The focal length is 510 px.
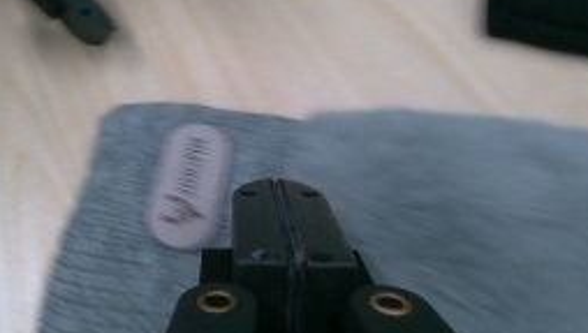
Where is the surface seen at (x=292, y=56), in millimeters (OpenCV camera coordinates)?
(-1, -42, 194)

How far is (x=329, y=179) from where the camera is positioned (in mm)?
167

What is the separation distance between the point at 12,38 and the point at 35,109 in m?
0.044

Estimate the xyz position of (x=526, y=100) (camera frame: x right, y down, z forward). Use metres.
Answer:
(0.078, -0.022, 0.184)

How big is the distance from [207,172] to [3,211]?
0.071 metres

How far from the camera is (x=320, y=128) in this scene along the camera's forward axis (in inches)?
6.98

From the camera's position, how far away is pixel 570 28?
19.0cm

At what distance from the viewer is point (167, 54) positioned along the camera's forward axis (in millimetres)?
195

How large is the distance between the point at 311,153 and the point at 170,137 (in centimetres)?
5.0

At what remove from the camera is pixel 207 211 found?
158mm

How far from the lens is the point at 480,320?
146mm

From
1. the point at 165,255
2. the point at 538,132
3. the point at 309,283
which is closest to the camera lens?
the point at 309,283

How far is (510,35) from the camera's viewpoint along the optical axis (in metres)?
0.196

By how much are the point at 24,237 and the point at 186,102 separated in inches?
2.88

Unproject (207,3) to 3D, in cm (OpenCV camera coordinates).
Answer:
(-3.7, -6.8, 20.9)

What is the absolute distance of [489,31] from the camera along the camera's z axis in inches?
7.82

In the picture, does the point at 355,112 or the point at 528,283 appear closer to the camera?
the point at 528,283

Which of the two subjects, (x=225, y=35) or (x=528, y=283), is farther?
(x=225, y=35)

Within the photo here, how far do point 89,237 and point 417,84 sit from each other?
0.125 m

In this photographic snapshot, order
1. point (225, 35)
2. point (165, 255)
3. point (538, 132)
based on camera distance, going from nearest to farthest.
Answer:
point (165, 255)
point (538, 132)
point (225, 35)

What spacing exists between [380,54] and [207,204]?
8.7 cm

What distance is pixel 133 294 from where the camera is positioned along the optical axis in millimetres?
139
